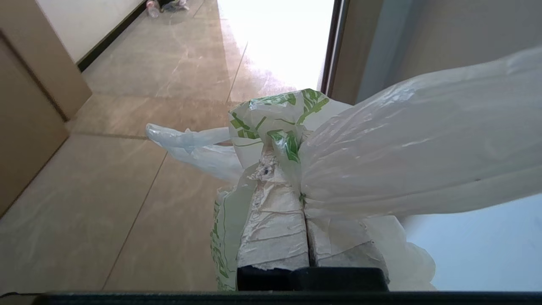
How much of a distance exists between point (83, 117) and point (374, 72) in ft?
3.671

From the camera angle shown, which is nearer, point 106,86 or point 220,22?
point 106,86

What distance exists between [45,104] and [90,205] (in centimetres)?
40.5

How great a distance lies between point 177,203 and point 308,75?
2.785ft

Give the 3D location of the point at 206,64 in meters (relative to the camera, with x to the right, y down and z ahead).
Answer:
(-0.328, -0.452, 1.384)

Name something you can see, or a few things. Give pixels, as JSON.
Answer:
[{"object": "trash bag", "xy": [381, 161]}]

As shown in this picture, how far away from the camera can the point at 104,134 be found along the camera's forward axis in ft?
3.451

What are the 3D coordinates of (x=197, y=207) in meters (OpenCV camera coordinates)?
(-0.227, 0.164, 0.844)

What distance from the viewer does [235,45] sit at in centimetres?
151.1

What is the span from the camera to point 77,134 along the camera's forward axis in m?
1.055

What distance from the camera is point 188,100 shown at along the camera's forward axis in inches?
46.99

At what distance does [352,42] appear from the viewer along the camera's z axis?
676 mm

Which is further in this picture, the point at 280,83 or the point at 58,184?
the point at 280,83

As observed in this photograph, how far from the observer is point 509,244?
0.310 meters

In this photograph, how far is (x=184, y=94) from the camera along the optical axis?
48.09 inches

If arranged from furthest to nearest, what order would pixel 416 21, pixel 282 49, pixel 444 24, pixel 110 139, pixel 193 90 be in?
pixel 282 49 > pixel 193 90 > pixel 110 139 > pixel 416 21 > pixel 444 24

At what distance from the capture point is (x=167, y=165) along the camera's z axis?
3.130 feet

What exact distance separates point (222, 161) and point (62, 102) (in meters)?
1.157
